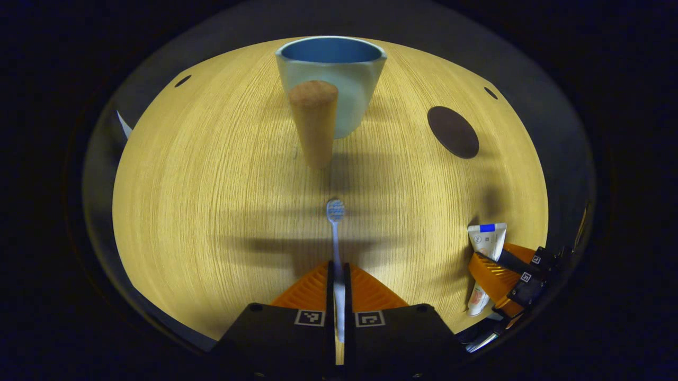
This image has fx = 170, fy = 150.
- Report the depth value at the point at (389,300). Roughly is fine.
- 7 centimetres
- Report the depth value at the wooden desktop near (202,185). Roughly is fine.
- 15 centimetres
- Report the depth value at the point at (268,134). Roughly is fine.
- 17 centimetres
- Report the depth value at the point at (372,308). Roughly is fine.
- 6 centimetres
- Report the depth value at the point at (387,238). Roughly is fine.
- 16 centimetres
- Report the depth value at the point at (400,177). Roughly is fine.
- 17 centimetres
